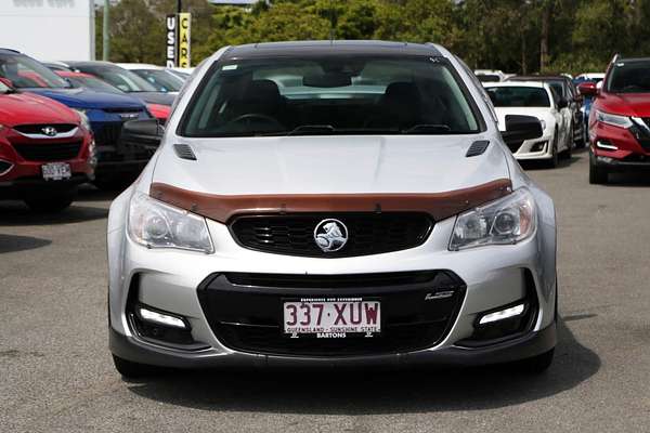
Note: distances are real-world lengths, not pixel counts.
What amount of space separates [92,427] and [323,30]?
234 ft

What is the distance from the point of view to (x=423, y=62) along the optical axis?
7258mm

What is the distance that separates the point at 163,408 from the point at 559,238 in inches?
263

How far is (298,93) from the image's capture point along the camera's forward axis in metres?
7.38

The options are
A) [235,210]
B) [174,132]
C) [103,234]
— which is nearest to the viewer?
[235,210]

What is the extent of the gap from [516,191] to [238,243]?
4.00ft

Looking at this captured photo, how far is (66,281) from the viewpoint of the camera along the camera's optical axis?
365 inches

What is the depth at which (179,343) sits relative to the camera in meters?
5.62

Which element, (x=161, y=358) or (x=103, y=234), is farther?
(x=103, y=234)

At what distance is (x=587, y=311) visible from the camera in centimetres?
802

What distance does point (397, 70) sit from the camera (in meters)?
7.22

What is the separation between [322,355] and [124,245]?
0.96 meters

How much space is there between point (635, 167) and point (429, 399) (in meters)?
12.2

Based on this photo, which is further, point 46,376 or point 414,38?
point 414,38

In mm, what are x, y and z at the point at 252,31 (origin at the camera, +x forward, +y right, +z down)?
(78750, -4084, -10472)

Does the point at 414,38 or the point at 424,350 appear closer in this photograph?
the point at 424,350

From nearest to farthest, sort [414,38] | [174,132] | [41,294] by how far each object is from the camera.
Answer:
[174,132]
[41,294]
[414,38]

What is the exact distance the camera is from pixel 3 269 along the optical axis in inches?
390

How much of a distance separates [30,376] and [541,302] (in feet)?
7.60

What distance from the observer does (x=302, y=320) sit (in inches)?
213

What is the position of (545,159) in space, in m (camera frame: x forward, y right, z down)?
(22.28, 3.54, -0.91)

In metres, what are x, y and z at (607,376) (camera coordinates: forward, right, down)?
(6.20, 1.26, 0.71)

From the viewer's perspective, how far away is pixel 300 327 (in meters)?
5.41
